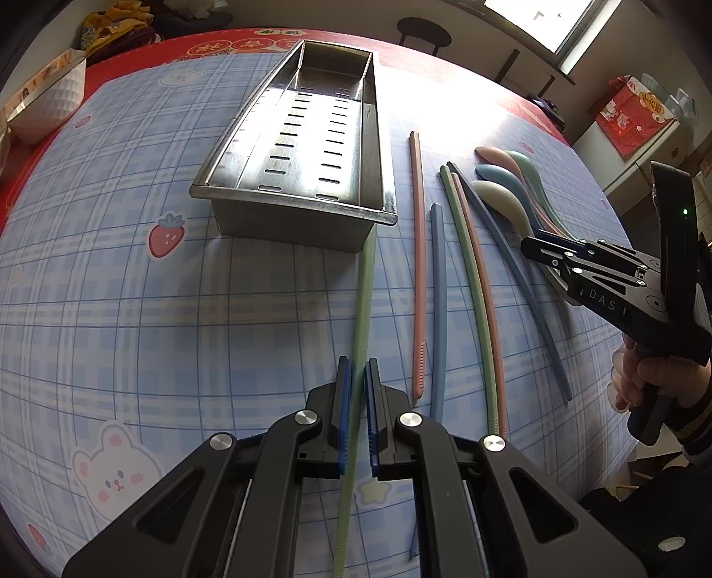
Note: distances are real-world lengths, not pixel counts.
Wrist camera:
Query: For the log: distance between the spot at (447, 107) and the spot at (507, 342)?
Result: ~30.9 cm.
Query: From where the camera stands, is the spot at (559, 358) or the spot at (310, 81) closer?
Result: The spot at (559, 358).
Query: Please compute the straight-line distance between the spot at (457, 209) and the spot at (310, 81).
Result: ~21.8 cm.
Query: Which of the spot at (457, 209) or the spot at (507, 342) is the shorter distance from the camera?
Result: The spot at (507, 342).
Query: For the spot at (366, 132) and the spot at (447, 107), which is farther from the camera?
Result: The spot at (447, 107).
Query: please estimate depth for the spot at (581, 249)
Result: ~16.8 cm.
